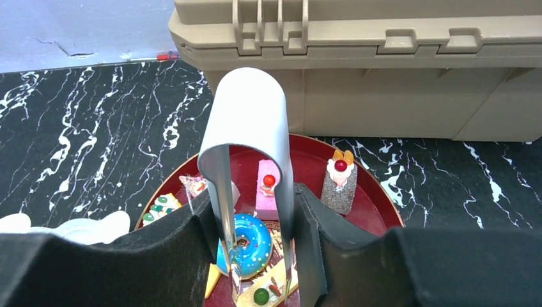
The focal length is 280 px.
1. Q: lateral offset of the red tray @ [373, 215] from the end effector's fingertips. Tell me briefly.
Around 13 centimetres right.
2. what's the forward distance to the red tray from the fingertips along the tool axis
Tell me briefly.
7 centimetres along the approach axis.
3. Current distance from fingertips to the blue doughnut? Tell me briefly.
Estimated at 16 centimetres.
